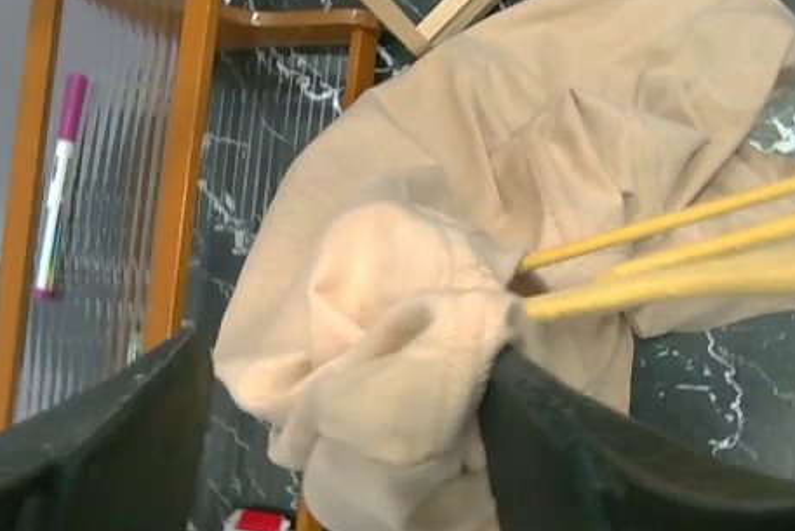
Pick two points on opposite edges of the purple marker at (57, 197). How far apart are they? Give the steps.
Physical size ≈ 14.0 cm
Edges: (41, 299), (77, 74)
Size in pixels = √((77 − 41)² + (299 − 74)²) = 228 px
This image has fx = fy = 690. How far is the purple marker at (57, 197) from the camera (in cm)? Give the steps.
Depth = focal length × physical size / size in pixels = 690 × 14.0 / 228 = 42.4 cm
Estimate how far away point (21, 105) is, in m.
0.435
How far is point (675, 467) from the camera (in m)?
0.075
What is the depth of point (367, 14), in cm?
48.1
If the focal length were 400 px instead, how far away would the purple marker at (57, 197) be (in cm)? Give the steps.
Depth = focal length × physical size / size in pixels = 400 × 14.0 / 228 = 24.6 cm
